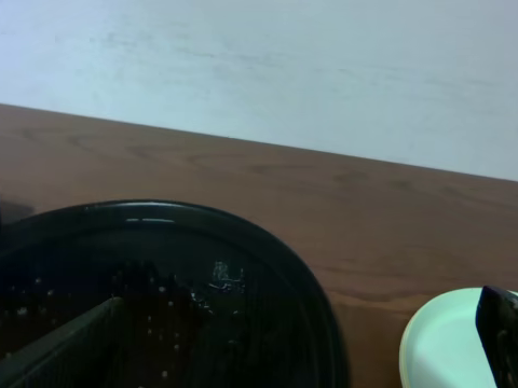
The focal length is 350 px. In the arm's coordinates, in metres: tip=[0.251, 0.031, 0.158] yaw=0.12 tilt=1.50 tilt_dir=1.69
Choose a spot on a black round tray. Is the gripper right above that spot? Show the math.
Black round tray: at (286, 291)
Going straight down, the gripper lands: below the image
Gap right in the image ≈ 0.006 m
Gap up in the image ≈ 0.168 m
Image right, in the arm's axes = (cos(yaw), sin(yaw)) = (cos(0.12), sin(0.12)) = (0.993, 0.120)
Image up, in the arm's axes = (-sin(yaw), cos(yaw)) = (-0.120, 0.993)
Move = gap right * image right + gap up * image up = 0.006 * (0.993, 0.120) + 0.168 * (-0.120, 0.993) = (-0.014, 0.168) m
Goal = tip + move = (0.251, 0.031) + (-0.014, 0.168) = (0.237, 0.199) m
Distance to move = sqrt((-0.014)^2 + 0.168^2) = 0.169 m
Lined up (within 0.02 m)? 0.169 >= 0.02, so no
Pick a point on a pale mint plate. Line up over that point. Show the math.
Pale mint plate: at (448, 345)
Going straight down, the gripper lands: below the image
Gap right in the image ≈ 0.142 m
Gap up in the image ≈ 0.127 m
Image right, in the arm's axes = (cos(yaw), sin(yaw)) = (cos(0.12), sin(0.12)) = (0.993, 0.120)
Image up, in the arm's axes = (-sin(yaw), cos(yaw)) = (-0.120, 0.993)
Move = gap right * image right + gap up * image up = 0.142 * (0.993, 0.120) + 0.127 * (-0.120, 0.993) = (0.126, 0.143) m
Goal = tip + move = (0.251, 0.031) + (0.126, 0.143) = (0.377, 0.174) m
Distance to move = sqrt(0.126^2 + 0.143^2) = 0.191 m
Lined up before moving (within 0.02 m)? 0.191 >= 0.02, so no
